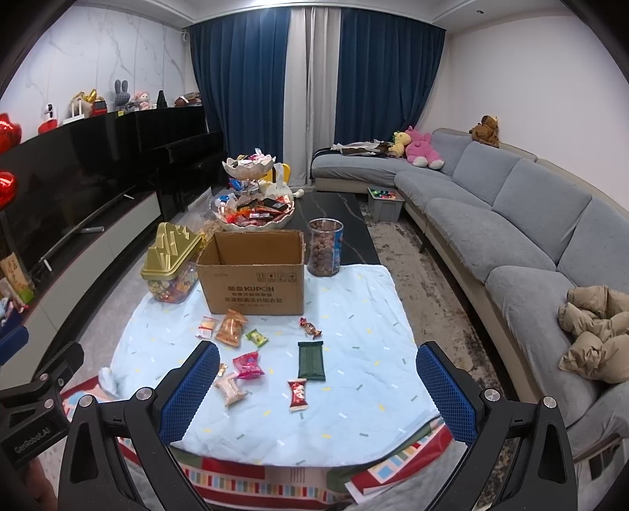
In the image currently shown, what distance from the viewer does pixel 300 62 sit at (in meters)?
1.920

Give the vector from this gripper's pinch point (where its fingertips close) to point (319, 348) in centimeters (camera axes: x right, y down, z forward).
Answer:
(0.2, 12.4, 35.4)

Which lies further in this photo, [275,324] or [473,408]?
[275,324]

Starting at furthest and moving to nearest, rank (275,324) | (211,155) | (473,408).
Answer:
(211,155)
(275,324)
(473,408)

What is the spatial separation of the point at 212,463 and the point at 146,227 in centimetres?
178.5

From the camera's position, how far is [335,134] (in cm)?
251.5

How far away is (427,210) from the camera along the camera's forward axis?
53.38 inches

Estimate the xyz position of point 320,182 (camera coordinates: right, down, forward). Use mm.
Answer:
(20, -791, 2094)

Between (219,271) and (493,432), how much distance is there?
50.6 centimetres

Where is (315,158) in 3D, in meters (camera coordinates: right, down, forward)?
(-0.032, -1.109, 2.216)

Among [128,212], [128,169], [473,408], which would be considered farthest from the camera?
[128,169]

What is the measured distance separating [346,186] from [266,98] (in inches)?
55.73

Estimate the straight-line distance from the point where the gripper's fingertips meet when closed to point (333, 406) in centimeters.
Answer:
33.2

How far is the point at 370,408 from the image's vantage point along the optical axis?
14.96 inches

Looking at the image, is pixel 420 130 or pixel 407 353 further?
pixel 420 130

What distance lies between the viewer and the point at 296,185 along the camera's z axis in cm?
275.0

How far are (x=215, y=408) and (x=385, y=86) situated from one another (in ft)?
10.219

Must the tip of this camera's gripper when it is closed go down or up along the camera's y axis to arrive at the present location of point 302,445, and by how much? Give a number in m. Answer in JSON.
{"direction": "down", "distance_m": 0.251}

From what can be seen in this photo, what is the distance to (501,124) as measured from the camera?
4.492 feet

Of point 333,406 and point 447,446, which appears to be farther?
point 333,406

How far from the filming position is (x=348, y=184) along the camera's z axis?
2.068 metres

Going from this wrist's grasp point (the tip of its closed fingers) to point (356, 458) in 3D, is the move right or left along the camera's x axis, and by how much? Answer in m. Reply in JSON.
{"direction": "right", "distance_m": 0.060}

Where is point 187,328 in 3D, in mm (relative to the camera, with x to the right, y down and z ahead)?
(-317, 139, 515)

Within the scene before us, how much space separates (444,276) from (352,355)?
114.8 centimetres

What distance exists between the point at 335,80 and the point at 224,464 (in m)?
3.110

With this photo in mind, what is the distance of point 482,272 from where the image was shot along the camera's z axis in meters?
0.850

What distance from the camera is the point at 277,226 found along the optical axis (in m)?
0.758
